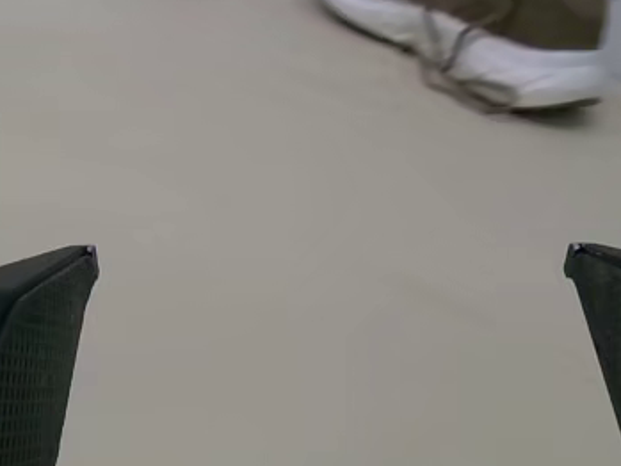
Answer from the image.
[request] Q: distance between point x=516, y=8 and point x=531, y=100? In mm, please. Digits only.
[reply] 66
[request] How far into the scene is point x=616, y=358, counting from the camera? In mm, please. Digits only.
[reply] 95
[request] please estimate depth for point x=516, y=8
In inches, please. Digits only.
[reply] 18.8
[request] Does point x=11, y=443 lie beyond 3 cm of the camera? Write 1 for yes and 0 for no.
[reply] 1
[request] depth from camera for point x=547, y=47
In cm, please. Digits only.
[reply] 48.1
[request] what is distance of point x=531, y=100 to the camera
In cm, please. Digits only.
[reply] 47.1
